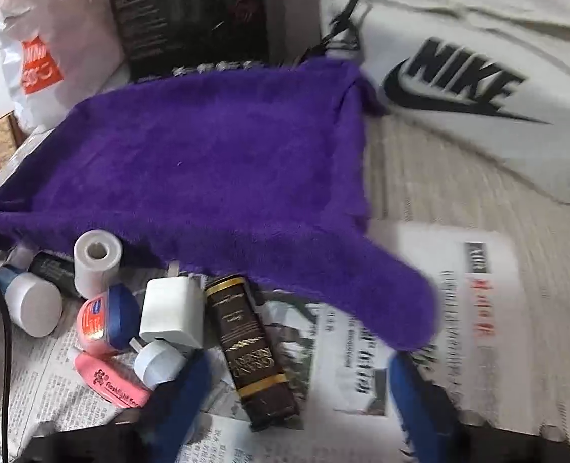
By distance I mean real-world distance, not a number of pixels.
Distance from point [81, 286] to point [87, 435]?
0.111 meters
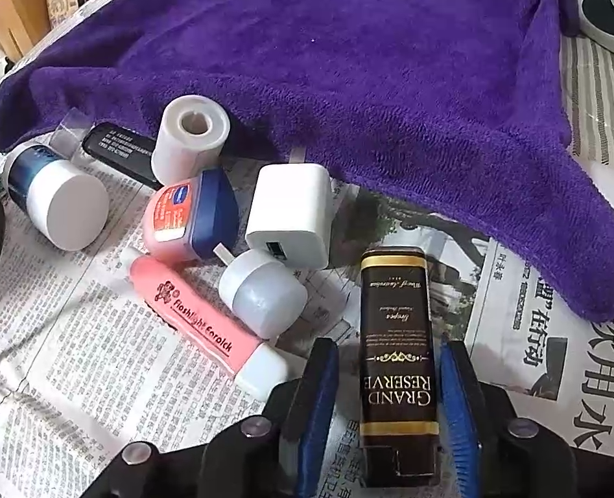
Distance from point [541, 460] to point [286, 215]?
0.100 meters
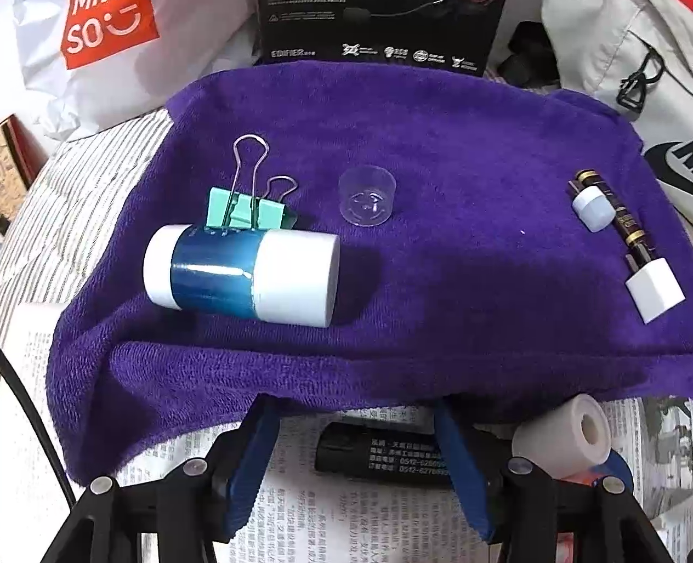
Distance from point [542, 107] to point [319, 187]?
0.181 meters
